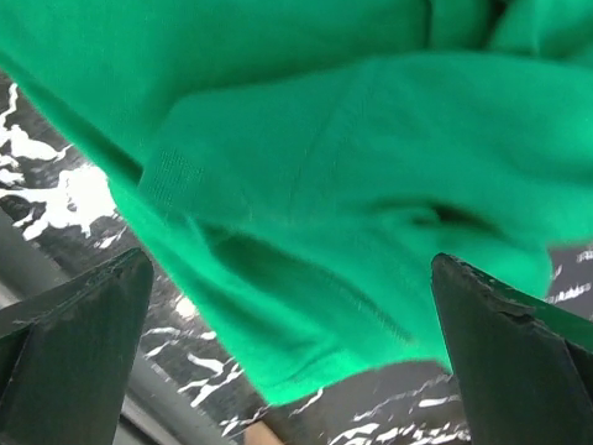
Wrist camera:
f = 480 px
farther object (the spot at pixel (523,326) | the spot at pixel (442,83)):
the spot at pixel (442,83)
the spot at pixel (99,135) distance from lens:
17.6 cm
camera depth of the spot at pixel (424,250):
15.2 cm
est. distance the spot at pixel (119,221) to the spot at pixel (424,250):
14.0 cm
